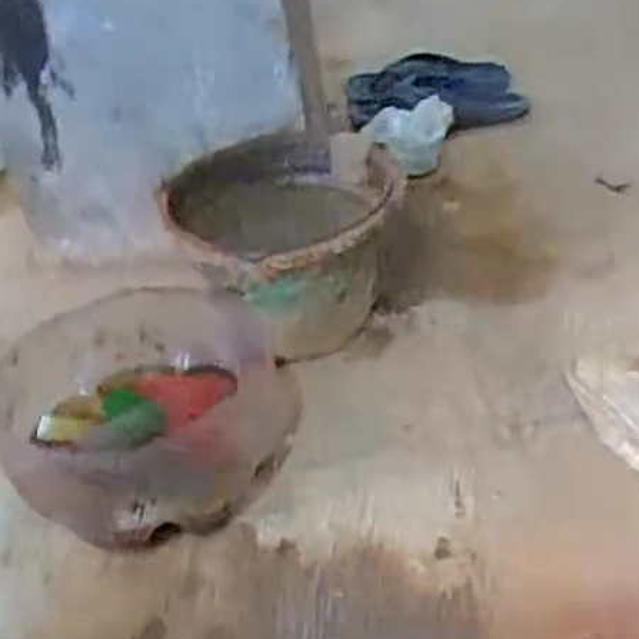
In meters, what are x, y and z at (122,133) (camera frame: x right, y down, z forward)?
(-0.227, -0.214, 1.124)

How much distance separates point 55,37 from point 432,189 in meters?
0.482

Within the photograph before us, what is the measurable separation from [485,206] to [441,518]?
470 mm

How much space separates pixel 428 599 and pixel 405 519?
7.4 centimetres

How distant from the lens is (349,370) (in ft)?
3.077

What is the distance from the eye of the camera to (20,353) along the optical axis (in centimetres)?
85.9

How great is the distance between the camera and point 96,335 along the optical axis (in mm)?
920

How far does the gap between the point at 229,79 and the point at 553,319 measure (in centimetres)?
45.2

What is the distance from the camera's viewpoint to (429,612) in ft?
2.421

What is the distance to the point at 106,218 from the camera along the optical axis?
1086 millimetres

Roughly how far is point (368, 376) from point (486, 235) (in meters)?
0.292

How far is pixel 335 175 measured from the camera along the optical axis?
1057 millimetres

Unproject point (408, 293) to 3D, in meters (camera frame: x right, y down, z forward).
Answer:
(0.098, -0.028, 1.070)

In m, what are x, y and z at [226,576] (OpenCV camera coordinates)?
(-0.075, 0.207, 0.775)

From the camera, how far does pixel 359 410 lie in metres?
0.895

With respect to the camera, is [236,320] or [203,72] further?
[203,72]

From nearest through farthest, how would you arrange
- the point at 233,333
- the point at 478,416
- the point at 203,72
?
the point at 478,416 → the point at 233,333 → the point at 203,72

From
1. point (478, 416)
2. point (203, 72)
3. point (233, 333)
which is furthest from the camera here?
point (203, 72)

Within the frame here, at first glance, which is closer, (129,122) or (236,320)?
(236,320)

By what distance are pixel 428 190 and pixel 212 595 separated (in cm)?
63.4

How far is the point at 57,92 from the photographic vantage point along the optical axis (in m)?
1.083

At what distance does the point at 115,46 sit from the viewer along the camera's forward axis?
1.067 meters

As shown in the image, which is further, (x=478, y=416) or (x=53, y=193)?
(x=53, y=193)
